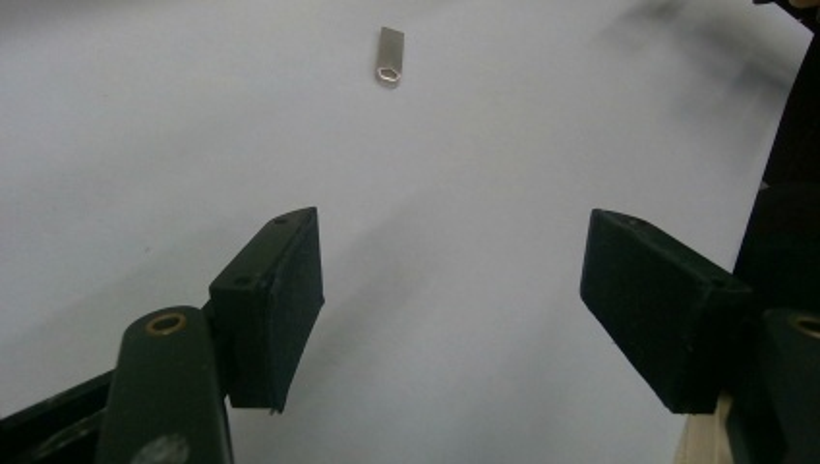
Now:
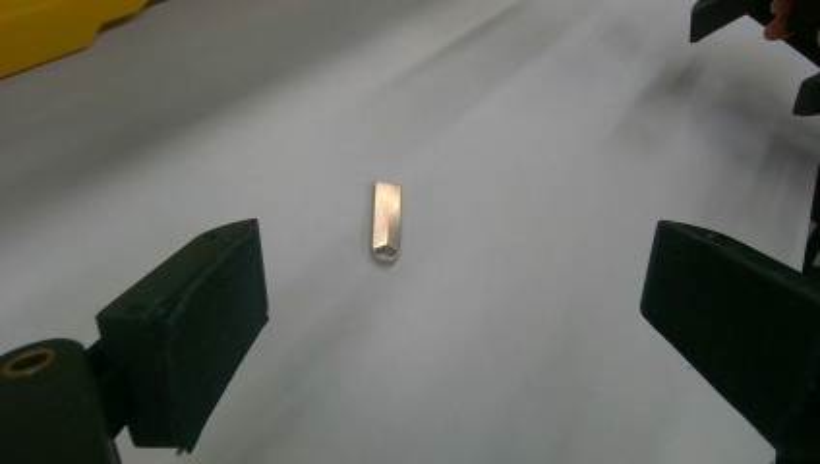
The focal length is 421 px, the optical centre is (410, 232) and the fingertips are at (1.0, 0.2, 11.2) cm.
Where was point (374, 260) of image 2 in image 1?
[378, 80]
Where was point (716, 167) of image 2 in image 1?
[691, 78]
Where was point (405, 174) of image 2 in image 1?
[408, 28]
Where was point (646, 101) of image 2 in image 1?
[630, 19]
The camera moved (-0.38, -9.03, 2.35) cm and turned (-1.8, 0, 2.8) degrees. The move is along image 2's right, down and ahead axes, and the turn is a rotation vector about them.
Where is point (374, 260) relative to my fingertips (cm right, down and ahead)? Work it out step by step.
Match in image 1: (378, 80)
Lens distortion: small
Without the rotation = (378, 80) rotated by (1.8, 0, -2.8) degrees = (370, 67)
Parallax in y = 67 - 260 = -193 px
Pixels from centre = 67 - 232 = -165 px
Depth = (focal length * move down - pixels from centre * move ahead) / parallax = (421 * (-9.03) - (-165) * 2.35) / (-193) = (-3801.63 - (-387.75)) / (-193) = -3413.88 / (-193) = 17.7 cm
Right of the camera = (x - centre x) * depth / focal length = (374 - 410) * 17.7 / 421 = -1.5 cm
Down from the camera = (y - centre y) * depth / focal length = (260 - 232) * 17.7 / 421 = 1.2 cm
From the fingertips = (right, down, depth) - fingertips = (-1.5, 1.2, 17.7) - (1.0, 0.2, 11.2) = (-2.5, 1.0, 6.5) cm
Between the fingers? no
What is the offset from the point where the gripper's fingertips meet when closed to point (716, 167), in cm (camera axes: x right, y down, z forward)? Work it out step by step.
Match in image 1: (691, 78)
Lens distortion: small
Without the rotation = (691, 78) rotated by (1.8, 0, -2.8) degrees = (686, 49)
Parallax in y = 49 - 167 = -118 px
Pixels from centre = 49 - 232 = -183 px
Depth = (focal length * move down - pixels from centre * move ahead) / parallax = (421 * (-9.03) - (-183) * 2.35) / (-118) = (-3801.63 - (-430.05)) / (-118) = -3371.58 / (-118) = 28.6 cm
Right of the camera ~ 21.0 cm
Down from the camera ~ -4.5 cm
From the fingertips = (right, down, depth) - fingertips = (21.0, -4.5, 28.6) - (1.0, 0.2, 11.2) = (20.0, -4.7, 17.4) cm
Between the fingers? no
